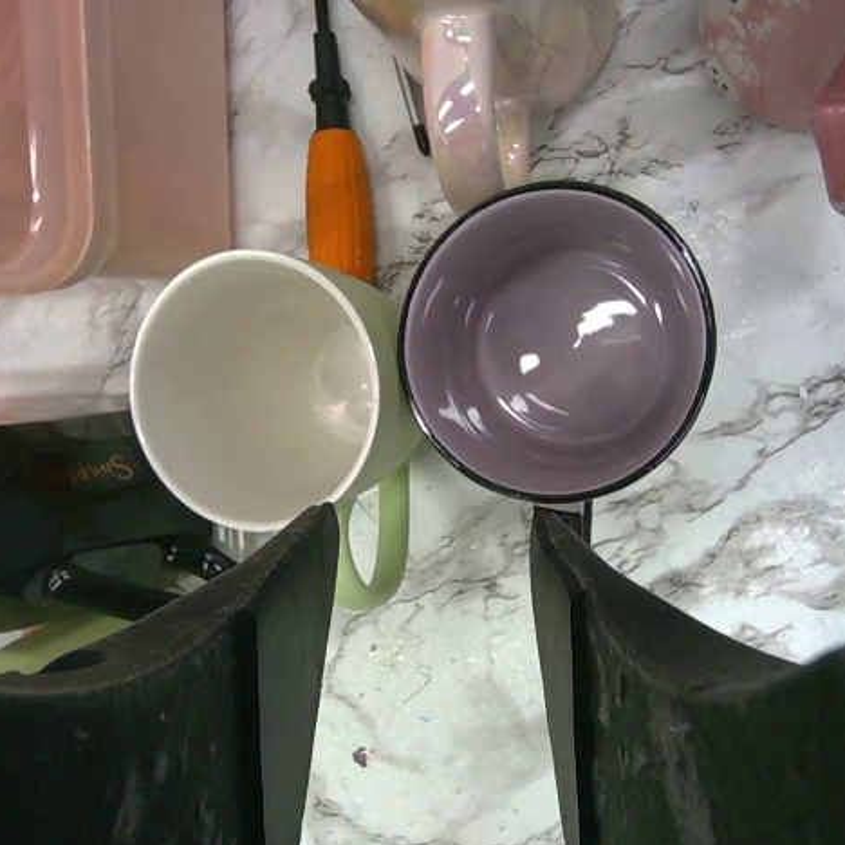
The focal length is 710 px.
If a sideways scanning beam hits the purple-lined mug seen at column 558, row 343 after the pale green mug seen at column 255, row 389, is it travelling toward the right or left?
A. right
B. left

A

If the wrist camera were aimed at the purple-lined mug seen at column 558, row 343, which way should it pan to aim at the pale green mug seen at column 255, row 389, right or left?
A. left
B. right

A

If you spun the picture half a turn, which of the purple-lined mug seen at column 558, row 343 or the glossy pink mug seen at column 481, row 91 would sit higher in the frame?
A. the glossy pink mug
B. the purple-lined mug

B

If the gripper always grabs whichever remaining object is closest to the camera, would it grab the purple-lined mug seen at column 558, row 343 later than the glossy pink mug seen at column 481, row 91?
A. yes
B. no

A

